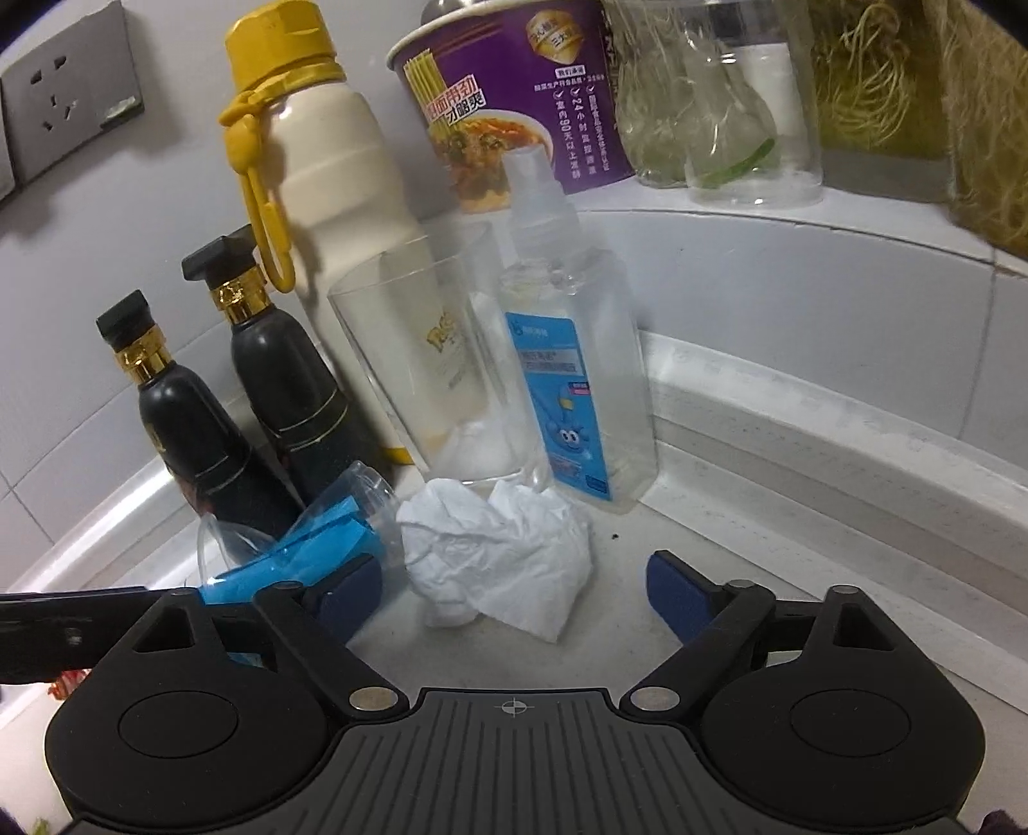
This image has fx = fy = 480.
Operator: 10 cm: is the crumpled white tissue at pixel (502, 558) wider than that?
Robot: nope
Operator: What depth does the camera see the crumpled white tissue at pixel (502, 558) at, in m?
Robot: ~0.153 m
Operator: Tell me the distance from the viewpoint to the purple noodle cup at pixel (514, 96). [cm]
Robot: ~17.3 cm
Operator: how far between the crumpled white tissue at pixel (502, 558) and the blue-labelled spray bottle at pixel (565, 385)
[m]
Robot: ~0.062 m
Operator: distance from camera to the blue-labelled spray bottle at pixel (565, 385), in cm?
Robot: ~16.3 cm
